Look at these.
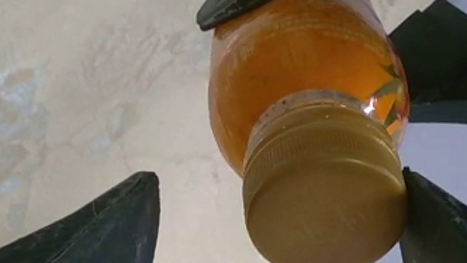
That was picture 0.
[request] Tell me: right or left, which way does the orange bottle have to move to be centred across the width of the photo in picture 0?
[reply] left
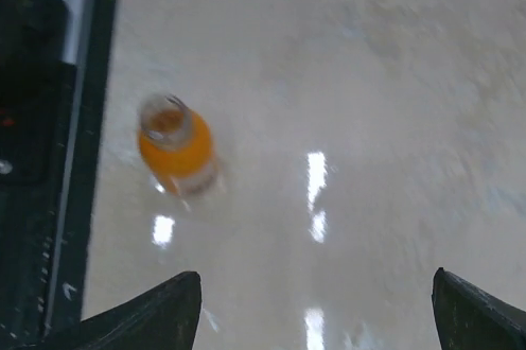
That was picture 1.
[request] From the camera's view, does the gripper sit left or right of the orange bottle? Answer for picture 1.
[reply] right
